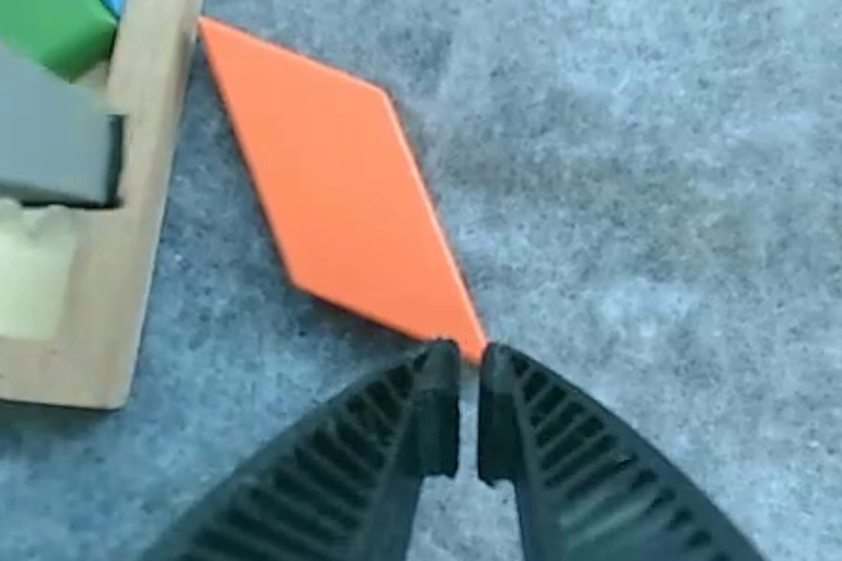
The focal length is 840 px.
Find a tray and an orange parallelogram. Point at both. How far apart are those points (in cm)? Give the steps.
Tray: pixel (173, 74), depth ≈ 14.2 cm
Orange parallelogram: pixel (342, 177), depth ≈ 13.5 cm
Gap in the image plane ≈ 3.4 cm
Depth gap = 14.2 - 13.5 = 0.7 cm
Distance = sqrt(gap in the image plane^2 + depth gap^2) = sqrt(3.4^2 + 0.7^2) = 3.5 cm
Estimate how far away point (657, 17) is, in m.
0.157
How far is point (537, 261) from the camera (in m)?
0.146
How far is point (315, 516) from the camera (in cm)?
8.8
